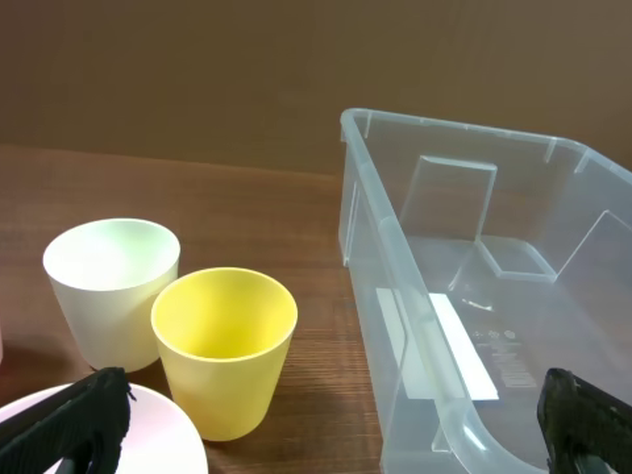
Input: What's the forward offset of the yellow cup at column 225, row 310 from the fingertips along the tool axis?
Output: 14.9 cm
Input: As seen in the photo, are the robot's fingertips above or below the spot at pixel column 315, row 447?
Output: above
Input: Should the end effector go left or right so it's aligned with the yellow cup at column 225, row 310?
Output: left
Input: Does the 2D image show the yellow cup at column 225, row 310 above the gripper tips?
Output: yes
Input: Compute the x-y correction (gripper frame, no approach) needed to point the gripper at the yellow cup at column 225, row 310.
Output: 6.9 cm left, 8.6 cm down
